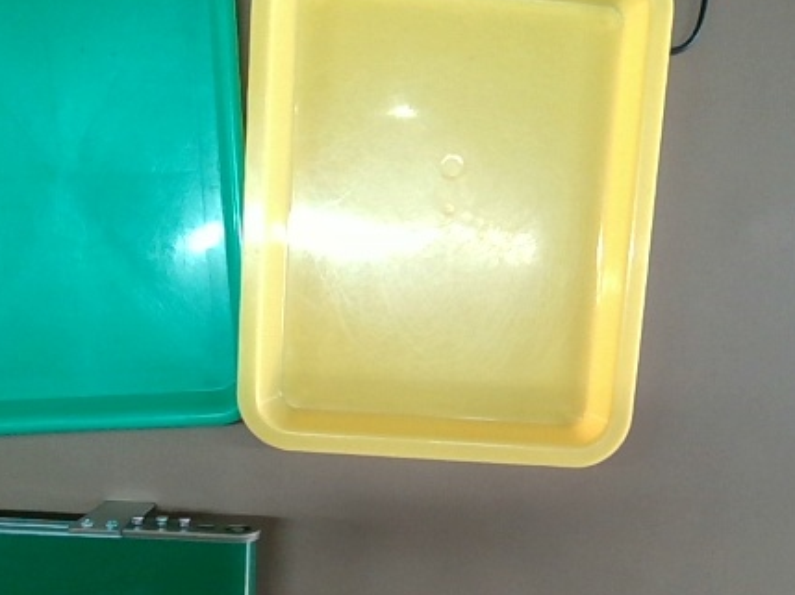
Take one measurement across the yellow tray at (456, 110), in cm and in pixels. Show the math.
True span ≈ 26.3 cm
Edge pixels: (246, 196), (650, 212)
Apparent span = √((650 − 246)² + (212 − 196)²) = 404 px
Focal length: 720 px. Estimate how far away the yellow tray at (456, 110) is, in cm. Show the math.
Distance = focal length × true span ÷ apparent span = 720 × 26.3 ÷ 404 = 46.9 cm
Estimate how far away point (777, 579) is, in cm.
53.8
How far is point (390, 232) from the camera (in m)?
0.490
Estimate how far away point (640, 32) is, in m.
0.463
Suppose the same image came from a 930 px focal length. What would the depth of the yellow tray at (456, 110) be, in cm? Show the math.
Distance = focal length × true span ÷ apparent span = 930 × 26.3 ÷ 404 = 60.5 cm
